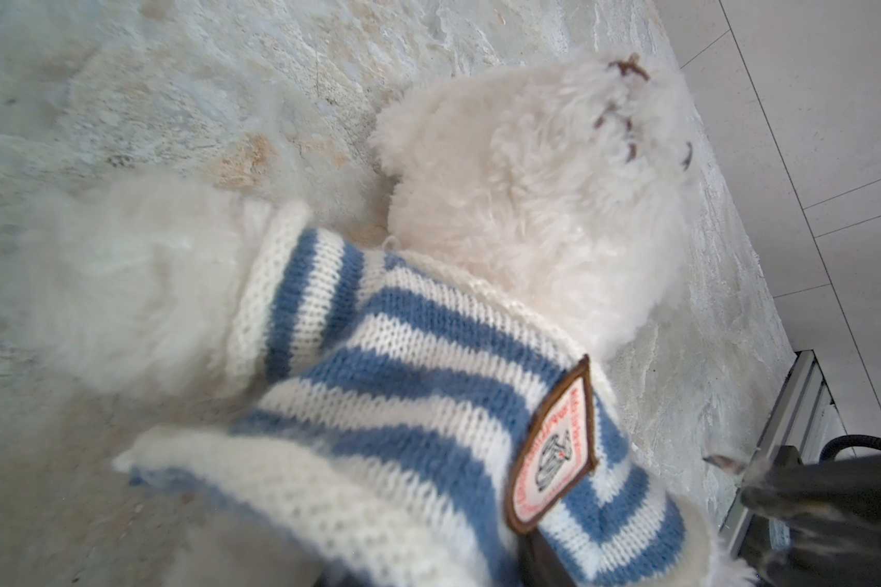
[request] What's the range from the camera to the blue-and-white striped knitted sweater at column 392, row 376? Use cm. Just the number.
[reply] 7.4
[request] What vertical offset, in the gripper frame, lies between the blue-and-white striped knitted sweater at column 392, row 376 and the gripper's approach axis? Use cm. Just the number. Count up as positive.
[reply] +4.6
